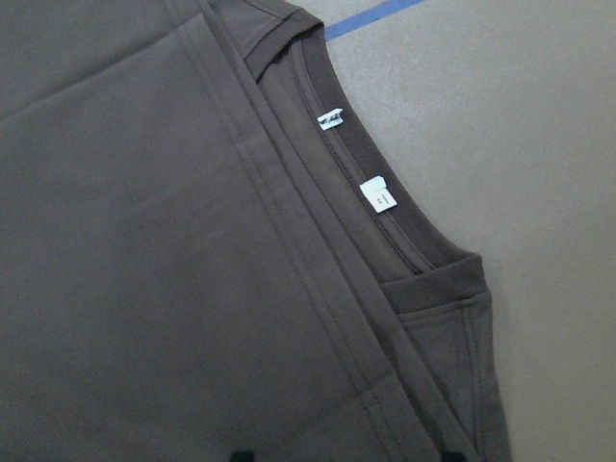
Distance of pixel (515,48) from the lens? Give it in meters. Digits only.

0.251

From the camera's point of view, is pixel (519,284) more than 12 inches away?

No

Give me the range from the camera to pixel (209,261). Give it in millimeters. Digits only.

243

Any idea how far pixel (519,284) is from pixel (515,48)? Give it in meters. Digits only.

0.134

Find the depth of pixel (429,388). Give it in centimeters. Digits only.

20.8

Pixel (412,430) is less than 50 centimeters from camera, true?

Yes

